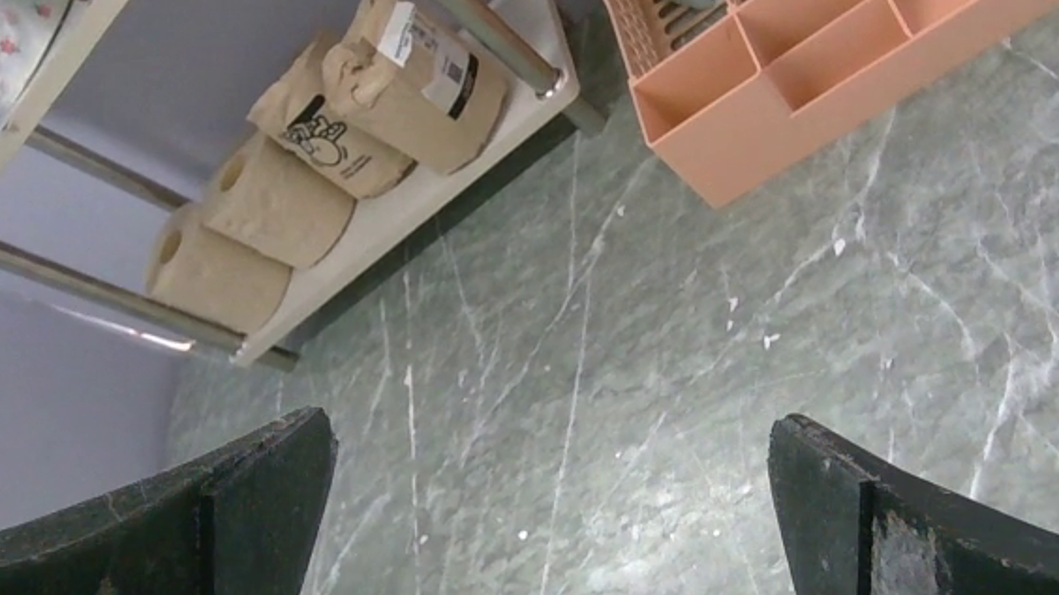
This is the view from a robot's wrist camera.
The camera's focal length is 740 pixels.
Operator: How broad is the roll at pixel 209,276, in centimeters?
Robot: 8.7cm
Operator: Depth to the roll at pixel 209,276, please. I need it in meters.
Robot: 0.740m
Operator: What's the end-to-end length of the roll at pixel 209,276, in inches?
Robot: 5.5in
